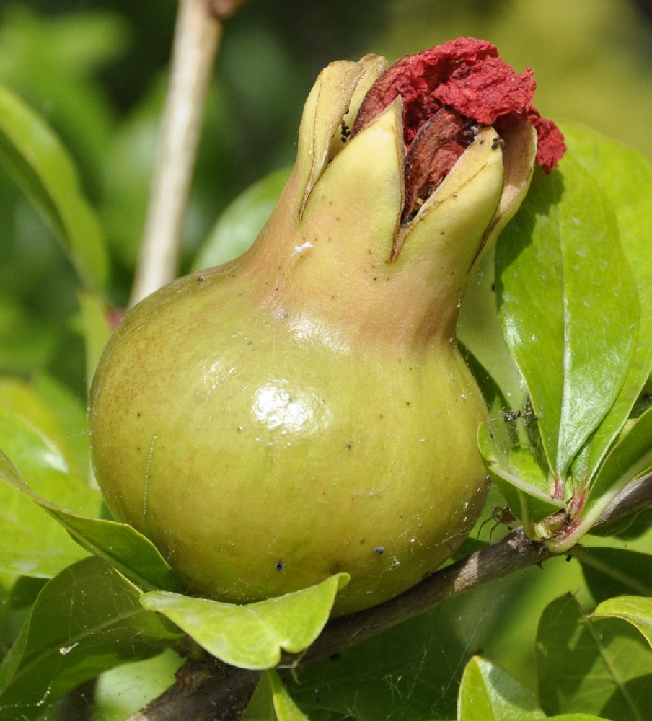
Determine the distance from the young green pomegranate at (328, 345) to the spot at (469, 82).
Around 1.3 in
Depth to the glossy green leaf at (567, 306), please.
Around 6.6 in
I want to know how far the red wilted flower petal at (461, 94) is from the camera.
Around 5.9 in
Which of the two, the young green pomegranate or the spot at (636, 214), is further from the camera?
The spot at (636, 214)
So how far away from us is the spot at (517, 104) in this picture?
Around 6.0 in
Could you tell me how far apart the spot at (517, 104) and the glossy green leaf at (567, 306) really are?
Around 1.1 in
